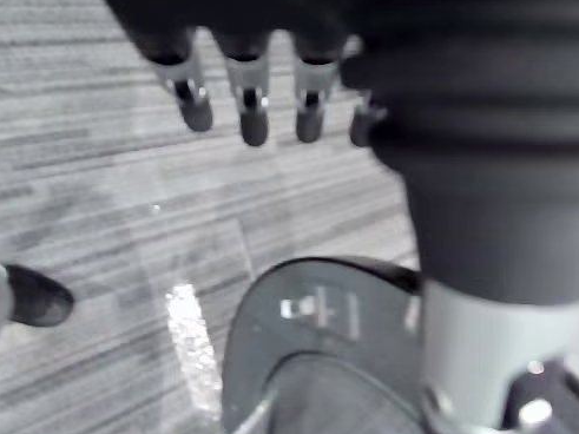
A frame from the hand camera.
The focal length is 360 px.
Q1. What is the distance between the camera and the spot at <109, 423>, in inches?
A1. 21.2

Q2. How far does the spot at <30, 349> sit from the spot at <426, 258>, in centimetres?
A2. 58.9

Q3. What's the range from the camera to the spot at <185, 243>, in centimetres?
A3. 60.4

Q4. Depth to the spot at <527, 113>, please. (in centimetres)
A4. 5.4

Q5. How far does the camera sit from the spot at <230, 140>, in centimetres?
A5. 65.3

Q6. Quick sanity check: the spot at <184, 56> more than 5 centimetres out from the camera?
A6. Yes

